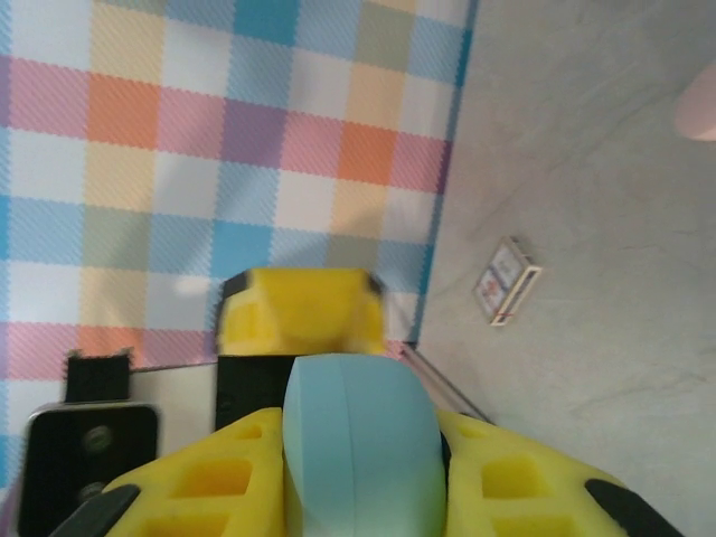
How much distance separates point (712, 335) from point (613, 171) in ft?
0.517

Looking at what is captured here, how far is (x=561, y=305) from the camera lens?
16.89 inches

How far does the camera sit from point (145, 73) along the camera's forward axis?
0.590 metres

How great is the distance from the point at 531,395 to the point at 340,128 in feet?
1.503

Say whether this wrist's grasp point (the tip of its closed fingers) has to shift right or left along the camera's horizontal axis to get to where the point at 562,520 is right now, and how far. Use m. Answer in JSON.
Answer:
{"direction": "right", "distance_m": 0.026}

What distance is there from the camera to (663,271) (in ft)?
1.084

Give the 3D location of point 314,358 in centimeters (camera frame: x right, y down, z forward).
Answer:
(-0.7, 1.7, 8.5)

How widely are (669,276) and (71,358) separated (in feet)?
1.246

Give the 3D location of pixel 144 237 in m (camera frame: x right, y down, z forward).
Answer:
(-0.300, -0.047, 0.632)

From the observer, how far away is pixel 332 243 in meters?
0.705

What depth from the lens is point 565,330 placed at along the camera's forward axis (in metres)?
0.420

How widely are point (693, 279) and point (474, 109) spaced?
15.44 inches

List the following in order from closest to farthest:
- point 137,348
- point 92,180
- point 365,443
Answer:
point 365,443 < point 92,180 < point 137,348

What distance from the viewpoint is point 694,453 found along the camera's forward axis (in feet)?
0.980

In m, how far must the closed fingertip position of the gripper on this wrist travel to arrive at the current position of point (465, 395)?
0.519

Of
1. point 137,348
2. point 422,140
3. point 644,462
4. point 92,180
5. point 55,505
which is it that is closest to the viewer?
point 55,505

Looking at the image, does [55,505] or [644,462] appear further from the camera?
[644,462]

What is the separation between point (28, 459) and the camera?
5.39 inches

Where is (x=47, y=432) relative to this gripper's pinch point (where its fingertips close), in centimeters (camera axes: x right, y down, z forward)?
(-10.0, 1.7, 4.8)

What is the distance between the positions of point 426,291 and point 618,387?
1.389ft

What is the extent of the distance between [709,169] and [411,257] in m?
0.469

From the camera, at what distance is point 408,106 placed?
2.279 feet

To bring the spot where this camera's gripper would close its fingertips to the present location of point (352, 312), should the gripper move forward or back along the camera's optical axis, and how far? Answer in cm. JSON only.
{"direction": "forward", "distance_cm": 2.9}

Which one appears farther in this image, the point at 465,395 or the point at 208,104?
the point at 208,104

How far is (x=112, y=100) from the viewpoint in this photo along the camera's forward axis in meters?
0.587

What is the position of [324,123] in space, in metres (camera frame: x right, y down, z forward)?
(-0.042, -0.222, 0.664)
